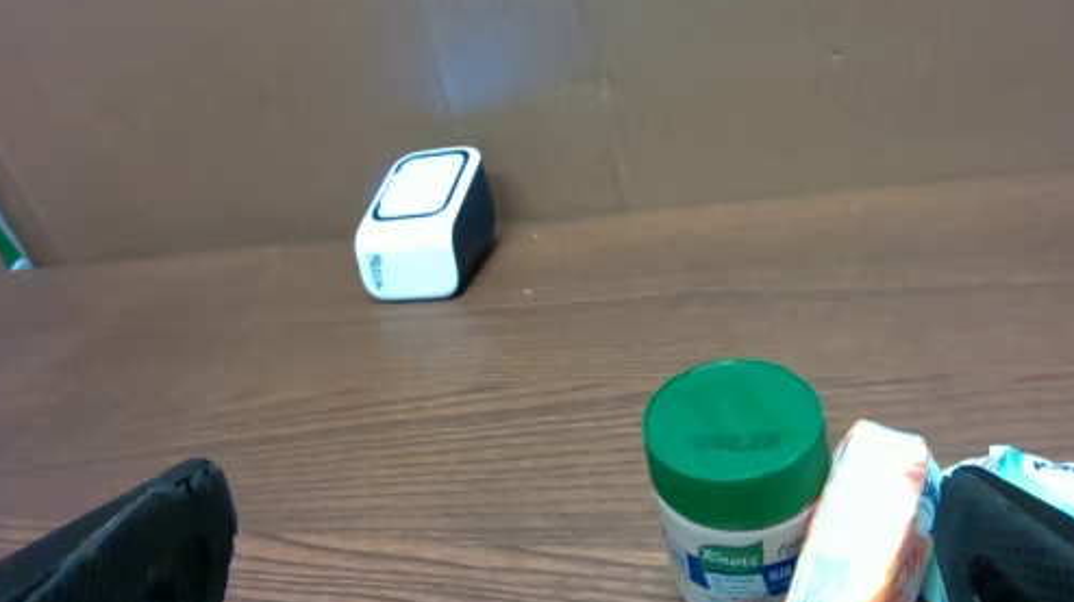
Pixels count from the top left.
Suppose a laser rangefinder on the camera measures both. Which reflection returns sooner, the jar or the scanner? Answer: the jar
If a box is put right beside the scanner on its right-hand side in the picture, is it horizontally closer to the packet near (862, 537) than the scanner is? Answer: yes
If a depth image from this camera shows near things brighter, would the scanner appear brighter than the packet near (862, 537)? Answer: no
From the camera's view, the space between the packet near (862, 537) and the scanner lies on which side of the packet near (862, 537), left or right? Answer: left
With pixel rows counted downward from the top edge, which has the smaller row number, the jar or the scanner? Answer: the scanner
